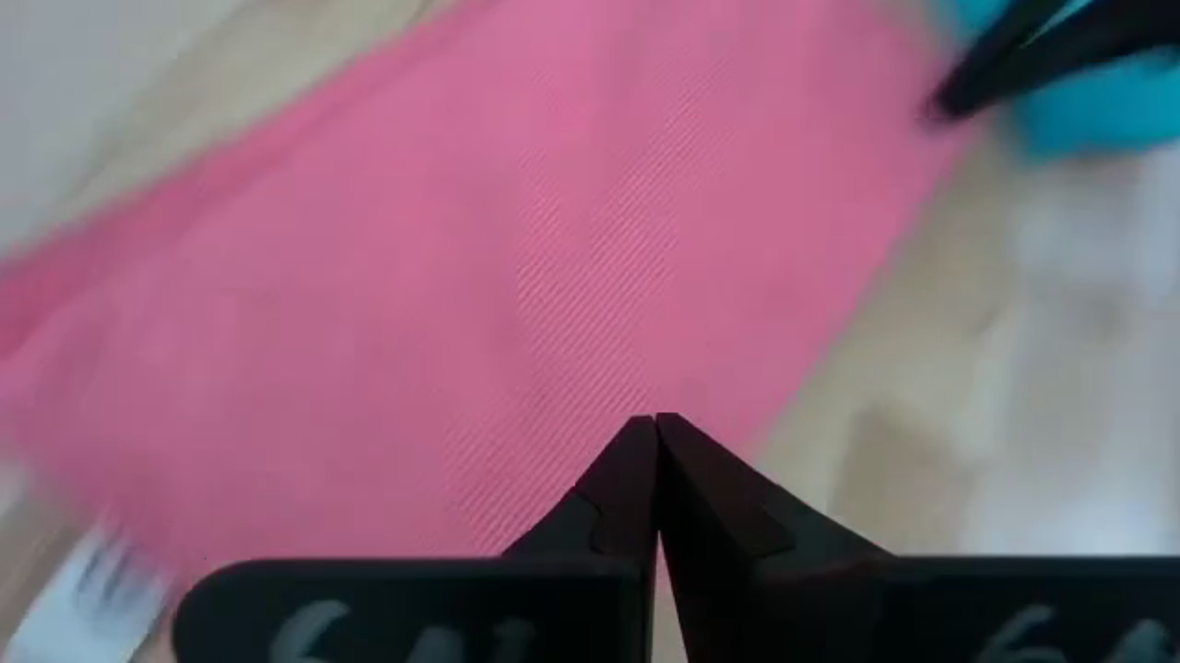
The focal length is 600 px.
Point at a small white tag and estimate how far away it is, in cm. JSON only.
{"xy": [96, 608], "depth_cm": 12.1}
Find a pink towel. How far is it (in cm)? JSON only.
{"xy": [542, 238], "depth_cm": 17.1}
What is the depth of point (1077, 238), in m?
0.23
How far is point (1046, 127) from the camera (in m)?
0.23
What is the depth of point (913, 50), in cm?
23.6
